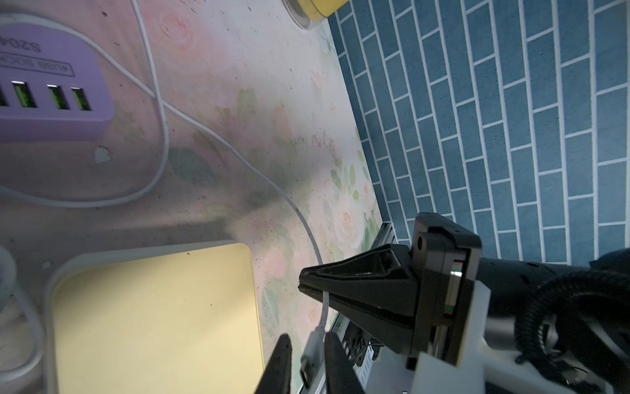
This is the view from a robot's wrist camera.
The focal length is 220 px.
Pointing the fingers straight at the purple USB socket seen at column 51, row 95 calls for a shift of 6 in to the left and 3 in up.
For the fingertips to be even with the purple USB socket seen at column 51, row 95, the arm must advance 3 in.
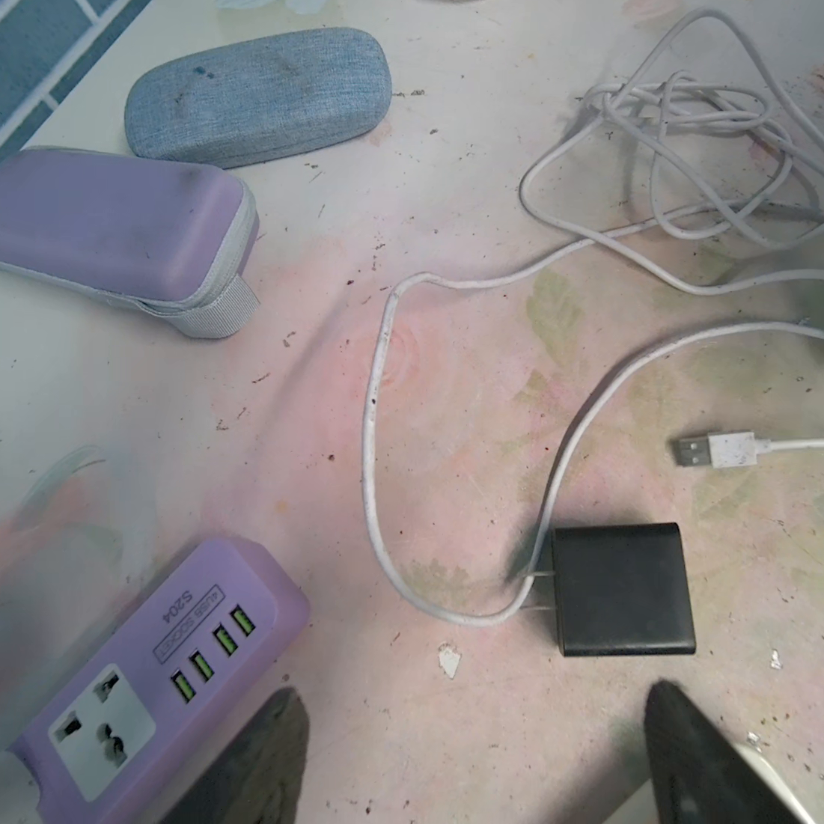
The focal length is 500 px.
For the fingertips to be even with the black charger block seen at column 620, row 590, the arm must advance 3 in.
